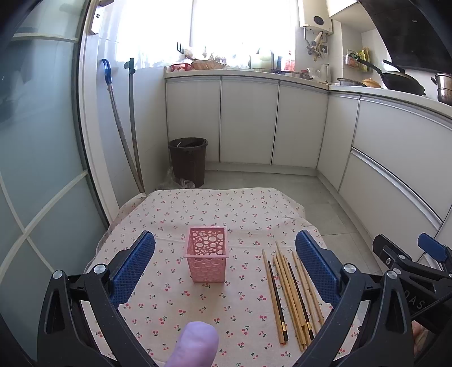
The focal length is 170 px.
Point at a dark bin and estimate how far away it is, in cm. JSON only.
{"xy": [187, 152], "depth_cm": 100.6}
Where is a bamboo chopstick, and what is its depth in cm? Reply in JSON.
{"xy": [276, 307], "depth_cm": 26.5}
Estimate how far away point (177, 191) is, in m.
0.628
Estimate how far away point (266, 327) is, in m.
0.231
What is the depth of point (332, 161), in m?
1.064
